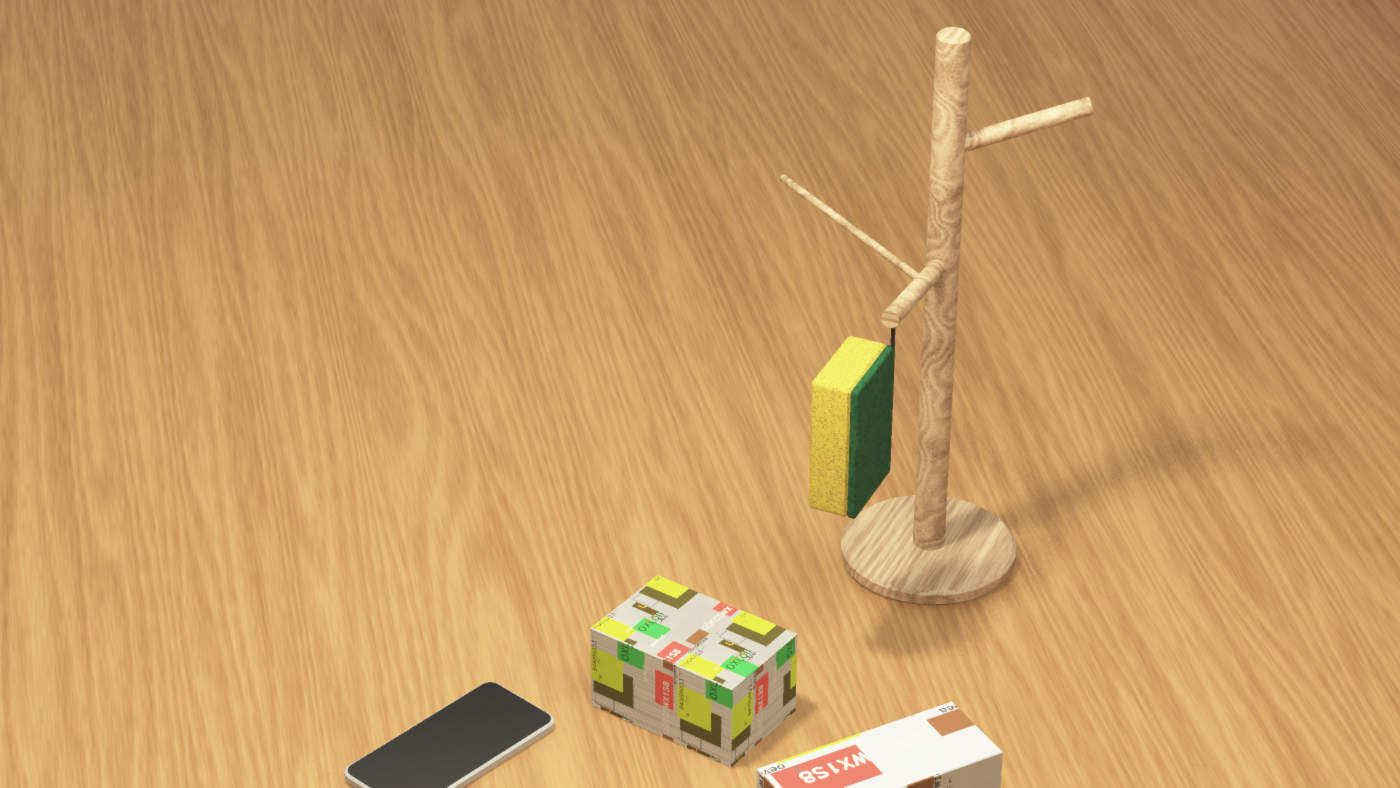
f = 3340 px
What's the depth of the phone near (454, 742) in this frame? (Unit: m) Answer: Approximately 2.36 meters.
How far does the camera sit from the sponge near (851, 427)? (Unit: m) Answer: Approximately 2.33 meters.
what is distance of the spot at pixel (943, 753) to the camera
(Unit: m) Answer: Approximately 2.22 meters.
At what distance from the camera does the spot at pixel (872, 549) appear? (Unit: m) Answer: Approximately 2.56 meters.
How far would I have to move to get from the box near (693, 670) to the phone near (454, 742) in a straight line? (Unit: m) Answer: Approximately 0.18 meters.
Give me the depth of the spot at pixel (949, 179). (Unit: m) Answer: Approximately 2.38 meters.
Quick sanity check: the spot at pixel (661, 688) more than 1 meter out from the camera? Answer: Yes.
